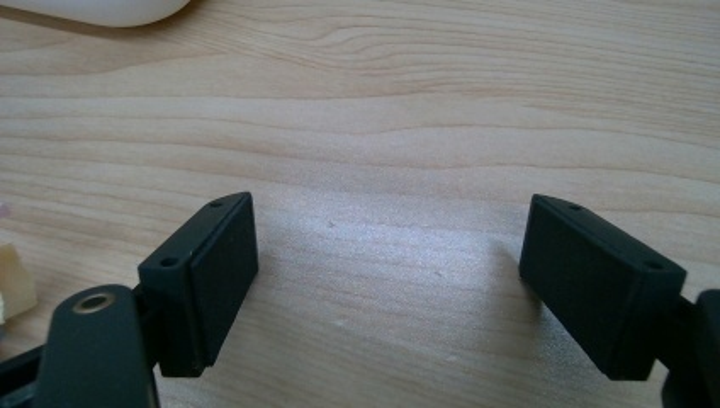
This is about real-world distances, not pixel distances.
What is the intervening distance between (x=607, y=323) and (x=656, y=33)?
0.479 feet

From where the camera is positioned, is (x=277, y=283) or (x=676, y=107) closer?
(x=277, y=283)

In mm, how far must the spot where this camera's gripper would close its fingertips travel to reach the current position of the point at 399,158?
22

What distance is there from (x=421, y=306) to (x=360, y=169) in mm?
46

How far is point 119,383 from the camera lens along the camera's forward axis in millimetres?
44

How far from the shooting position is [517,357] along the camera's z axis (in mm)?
90

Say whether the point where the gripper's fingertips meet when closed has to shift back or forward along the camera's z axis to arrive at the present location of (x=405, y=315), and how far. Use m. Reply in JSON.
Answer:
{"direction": "back", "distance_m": 0.017}

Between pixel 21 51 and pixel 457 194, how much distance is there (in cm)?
17.2

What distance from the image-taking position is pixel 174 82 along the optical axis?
13.5 cm

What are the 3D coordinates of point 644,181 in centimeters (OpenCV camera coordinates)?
(9.0, -0.7, 11.5)

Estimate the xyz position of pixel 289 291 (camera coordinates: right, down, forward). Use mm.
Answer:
(-19, 23, 98)

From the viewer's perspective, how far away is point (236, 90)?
0.133 m

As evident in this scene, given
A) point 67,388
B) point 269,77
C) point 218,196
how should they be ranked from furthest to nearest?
1. point 269,77
2. point 218,196
3. point 67,388

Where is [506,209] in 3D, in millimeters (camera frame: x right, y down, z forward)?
(44, 2, 110)

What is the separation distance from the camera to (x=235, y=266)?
7.7 centimetres

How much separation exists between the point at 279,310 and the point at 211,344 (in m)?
0.031

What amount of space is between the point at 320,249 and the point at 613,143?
103mm

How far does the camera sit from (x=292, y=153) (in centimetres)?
11.9

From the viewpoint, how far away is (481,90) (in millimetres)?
133

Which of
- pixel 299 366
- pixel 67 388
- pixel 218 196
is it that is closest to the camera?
pixel 67 388

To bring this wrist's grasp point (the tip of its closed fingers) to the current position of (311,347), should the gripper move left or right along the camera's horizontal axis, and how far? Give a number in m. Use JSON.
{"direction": "left", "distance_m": 0.021}

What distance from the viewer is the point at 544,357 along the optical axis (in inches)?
3.55

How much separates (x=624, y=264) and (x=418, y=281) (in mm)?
49

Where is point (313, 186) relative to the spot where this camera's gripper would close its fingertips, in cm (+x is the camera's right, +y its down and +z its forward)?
(-2.3, -1.2, 0.1)

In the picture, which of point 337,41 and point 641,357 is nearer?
point 641,357

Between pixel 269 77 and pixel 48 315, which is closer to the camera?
pixel 48 315

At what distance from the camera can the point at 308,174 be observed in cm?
11.6
